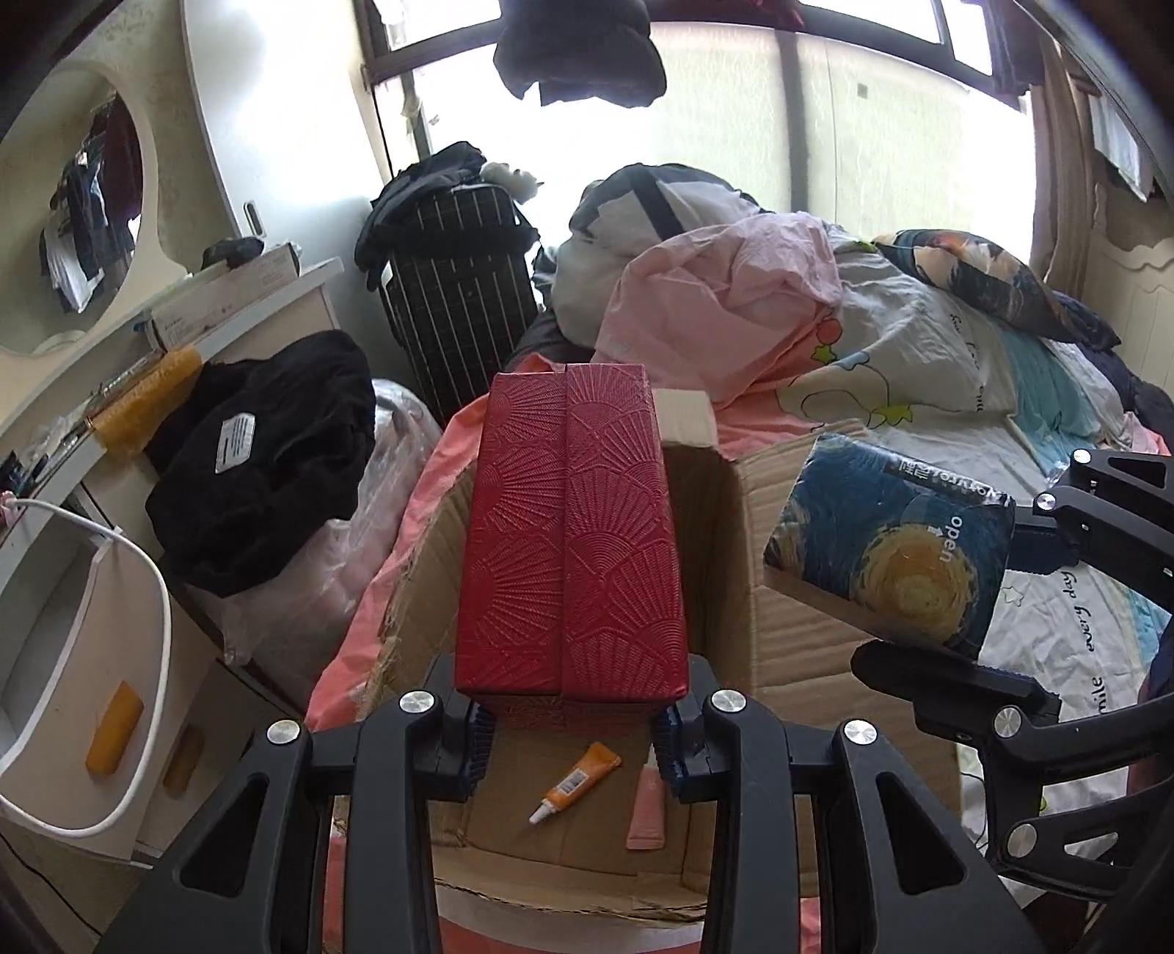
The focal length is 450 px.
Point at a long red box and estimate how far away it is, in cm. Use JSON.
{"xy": [572, 610], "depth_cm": 6.1}
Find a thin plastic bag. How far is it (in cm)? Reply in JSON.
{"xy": [287, 624], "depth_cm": 31.5}
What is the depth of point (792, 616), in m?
0.167
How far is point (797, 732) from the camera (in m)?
0.069
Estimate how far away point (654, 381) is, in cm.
53.6
